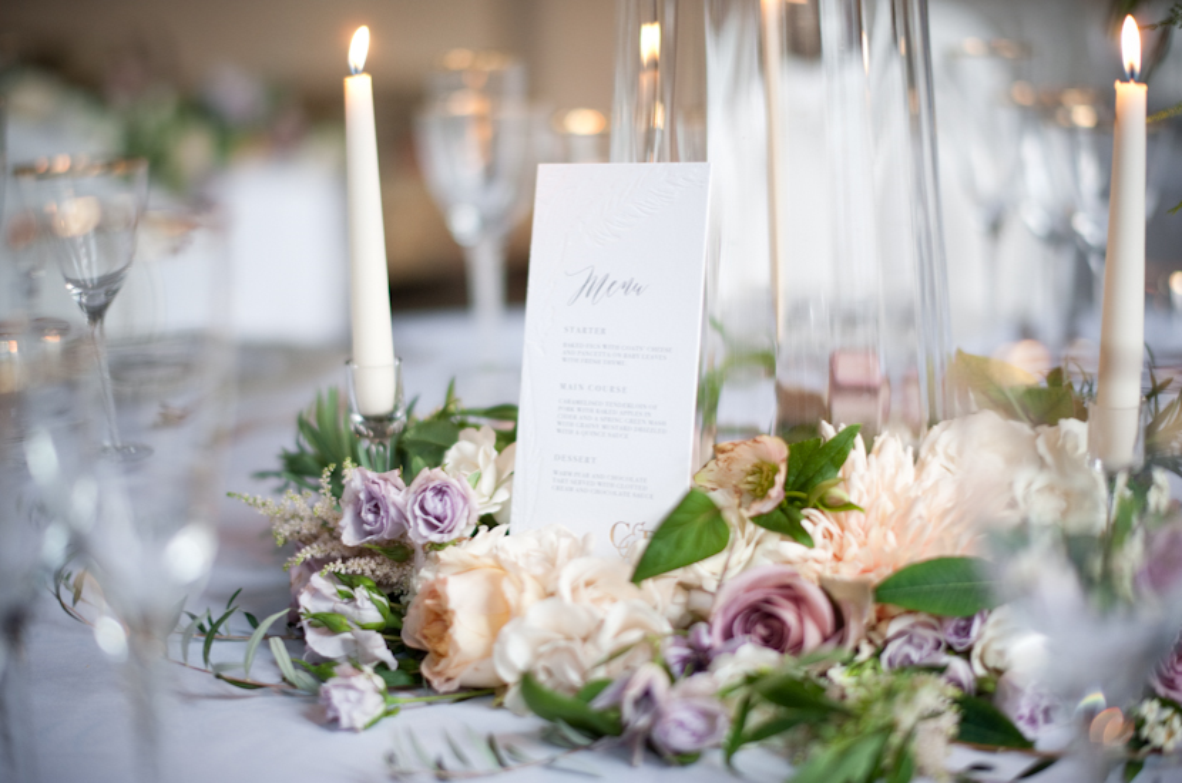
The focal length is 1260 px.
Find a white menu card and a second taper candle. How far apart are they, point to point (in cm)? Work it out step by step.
White menu card: at (610, 346), depth ≈ 67.3 cm
Second taper candle: at (1122, 272), depth ≈ 61.9 cm
Difference in the image plane ≈ 25.2 cm
Depth difference = 67.3 - 61.9 = 5.4 cm
Total distance = sqrt(difference in the image plane^2 + depth difference^2) = sqrt(25.2^2 + 5.4^2) = 25.8 cm
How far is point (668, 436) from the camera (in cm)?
65.5
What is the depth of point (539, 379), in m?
0.689
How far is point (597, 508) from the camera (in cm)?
66.7
